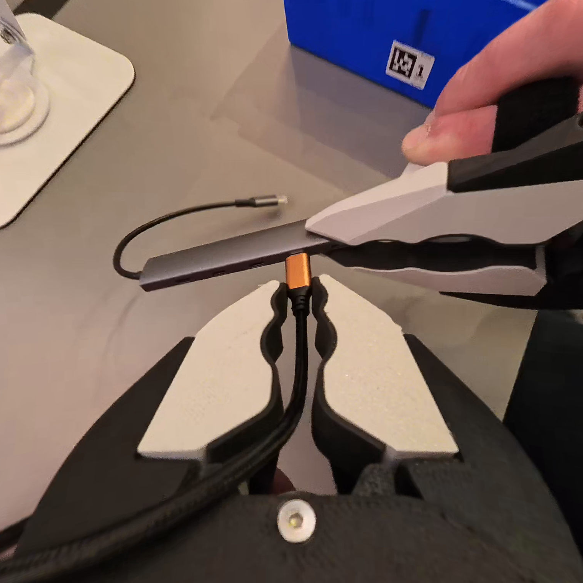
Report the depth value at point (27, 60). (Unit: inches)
13.3 in

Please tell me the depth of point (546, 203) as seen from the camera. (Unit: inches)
3.7 in

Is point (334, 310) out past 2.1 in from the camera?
Yes

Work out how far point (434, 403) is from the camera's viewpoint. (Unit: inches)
2.8 in

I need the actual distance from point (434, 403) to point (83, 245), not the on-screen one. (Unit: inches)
12.3 in

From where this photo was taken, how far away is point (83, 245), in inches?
11.2 in

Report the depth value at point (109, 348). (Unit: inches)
10.1 in

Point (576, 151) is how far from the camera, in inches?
3.2 in

